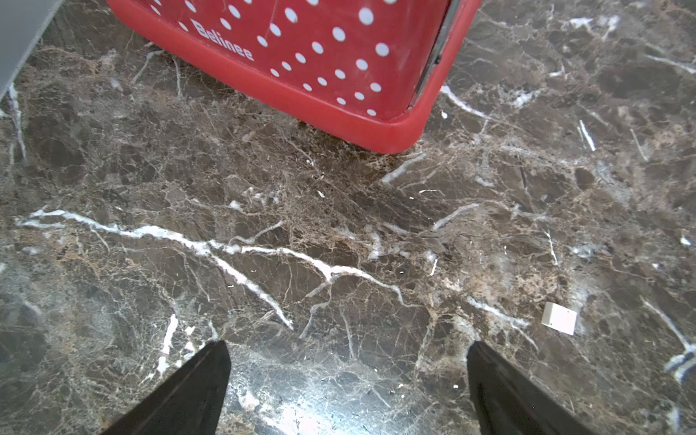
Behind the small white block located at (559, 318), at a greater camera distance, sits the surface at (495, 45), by 0.04 m.
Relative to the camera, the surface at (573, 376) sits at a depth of 0.18 m.
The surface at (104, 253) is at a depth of 0.19 m.
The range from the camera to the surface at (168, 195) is 0.20 m.
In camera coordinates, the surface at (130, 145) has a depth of 0.20 m.
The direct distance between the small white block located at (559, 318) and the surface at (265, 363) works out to 0.22 m.
